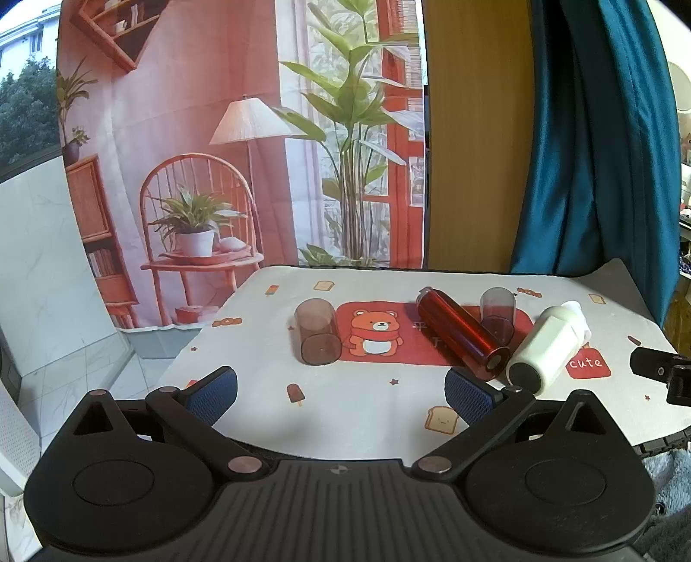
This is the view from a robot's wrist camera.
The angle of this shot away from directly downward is 63°.
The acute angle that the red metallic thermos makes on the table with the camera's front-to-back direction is 22°.
